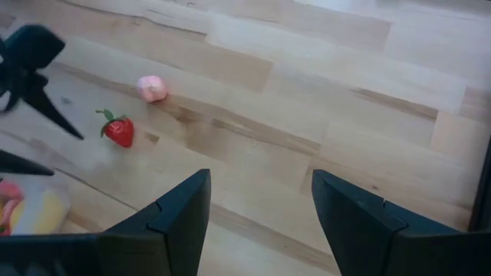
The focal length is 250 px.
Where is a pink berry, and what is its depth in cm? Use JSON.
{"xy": [152, 89], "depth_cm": 28.5}
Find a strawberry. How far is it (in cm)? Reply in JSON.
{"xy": [118, 129], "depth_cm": 28.5}
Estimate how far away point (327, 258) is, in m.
0.24
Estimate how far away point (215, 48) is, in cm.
31.4
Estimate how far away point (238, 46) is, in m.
0.31
